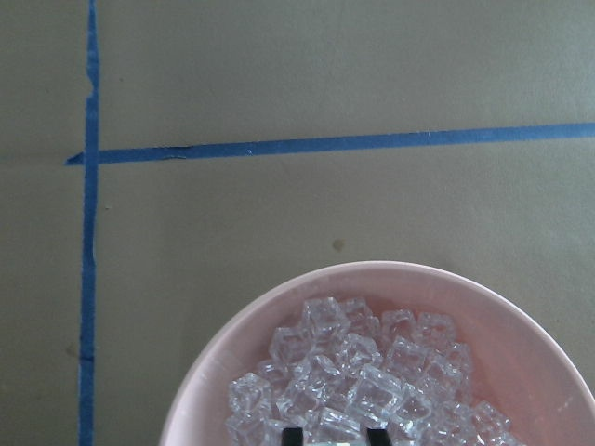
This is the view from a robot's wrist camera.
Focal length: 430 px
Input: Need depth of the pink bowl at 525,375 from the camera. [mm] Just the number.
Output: 217
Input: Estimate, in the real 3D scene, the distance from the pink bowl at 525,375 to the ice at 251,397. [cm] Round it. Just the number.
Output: 15
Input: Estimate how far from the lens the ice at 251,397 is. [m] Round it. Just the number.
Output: 0.25
